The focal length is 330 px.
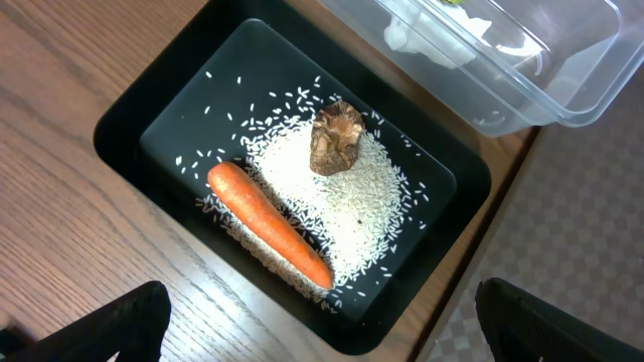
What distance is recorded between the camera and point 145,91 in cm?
26.0

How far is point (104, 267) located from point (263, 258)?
5.27 inches

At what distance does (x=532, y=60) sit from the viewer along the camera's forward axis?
0.30m

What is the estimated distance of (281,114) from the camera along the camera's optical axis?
11.43 inches

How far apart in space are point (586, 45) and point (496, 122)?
0.322 feet

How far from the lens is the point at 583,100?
0.22 metres

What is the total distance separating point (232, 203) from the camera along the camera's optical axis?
0.26 m

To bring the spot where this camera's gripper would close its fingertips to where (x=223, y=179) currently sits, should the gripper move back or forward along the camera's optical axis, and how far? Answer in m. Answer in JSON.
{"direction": "forward", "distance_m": 0.157}

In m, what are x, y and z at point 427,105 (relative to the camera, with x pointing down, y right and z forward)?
(-0.071, 0.095, 0.302)

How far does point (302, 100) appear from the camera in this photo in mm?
293

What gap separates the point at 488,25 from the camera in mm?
299

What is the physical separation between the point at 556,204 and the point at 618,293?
96 mm

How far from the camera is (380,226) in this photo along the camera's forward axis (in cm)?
28.6

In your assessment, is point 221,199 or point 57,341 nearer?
point 57,341

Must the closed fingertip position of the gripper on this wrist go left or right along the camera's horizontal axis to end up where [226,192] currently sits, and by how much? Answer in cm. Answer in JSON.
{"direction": "left", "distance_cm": 7.4}

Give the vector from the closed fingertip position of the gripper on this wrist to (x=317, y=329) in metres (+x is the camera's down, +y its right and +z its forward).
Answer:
(0.083, -0.004, 0.161)

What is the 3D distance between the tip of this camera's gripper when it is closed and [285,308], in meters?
0.17

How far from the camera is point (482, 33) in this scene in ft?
0.98

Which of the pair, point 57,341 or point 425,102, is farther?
point 425,102

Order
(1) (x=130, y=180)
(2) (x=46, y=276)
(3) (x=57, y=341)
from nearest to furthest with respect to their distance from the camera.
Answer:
1. (3) (x=57, y=341)
2. (1) (x=130, y=180)
3. (2) (x=46, y=276)

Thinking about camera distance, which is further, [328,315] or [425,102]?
[425,102]

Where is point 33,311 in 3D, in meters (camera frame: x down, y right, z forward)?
(0.107, -0.240, 0.267)

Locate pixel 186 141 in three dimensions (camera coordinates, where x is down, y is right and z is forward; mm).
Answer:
(-35, -120, 284)

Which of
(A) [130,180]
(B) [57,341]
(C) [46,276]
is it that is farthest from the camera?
(C) [46,276]

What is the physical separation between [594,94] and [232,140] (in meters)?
0.27

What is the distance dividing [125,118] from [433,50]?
0.25m

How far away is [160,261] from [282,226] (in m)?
0.11
